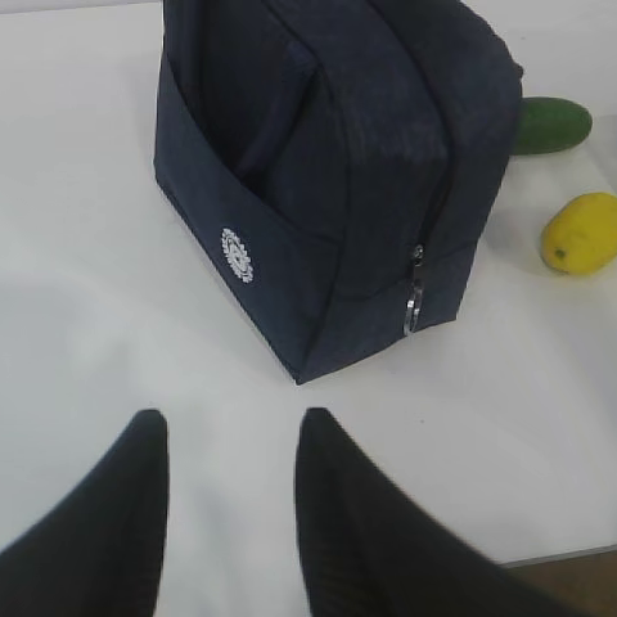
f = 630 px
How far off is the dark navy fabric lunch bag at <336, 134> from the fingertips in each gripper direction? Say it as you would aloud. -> forty-seven millimetres to the right, then thirty-seven millimetres up, then one hundred seventy-seven millimetres forward
